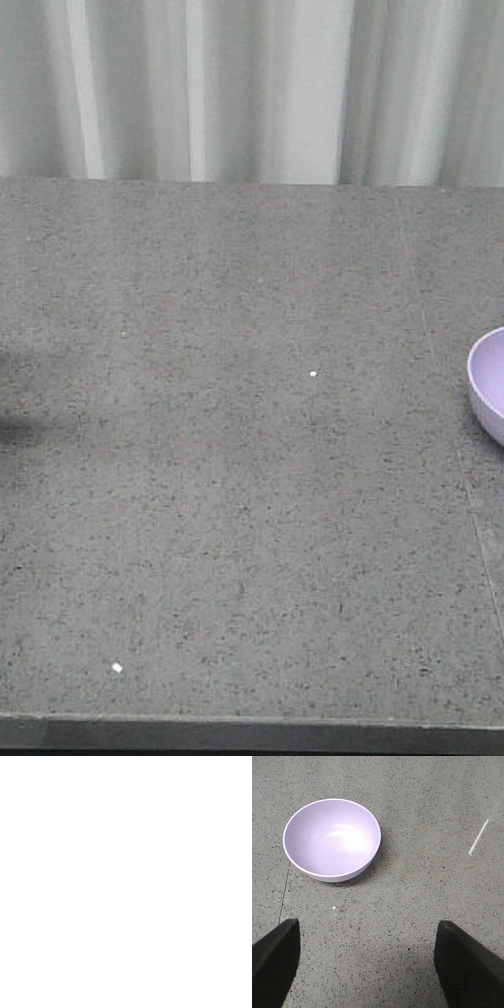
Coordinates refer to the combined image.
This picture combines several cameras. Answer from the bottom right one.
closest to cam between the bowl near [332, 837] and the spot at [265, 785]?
the bowl near [332, 837]

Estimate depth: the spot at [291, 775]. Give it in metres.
about 0.484 m

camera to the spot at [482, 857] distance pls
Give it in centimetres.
about 41.4 cm

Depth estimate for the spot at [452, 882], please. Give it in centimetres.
about 39.1 cm

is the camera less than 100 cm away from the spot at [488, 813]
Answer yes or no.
yes

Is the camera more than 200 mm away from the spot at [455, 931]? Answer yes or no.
no

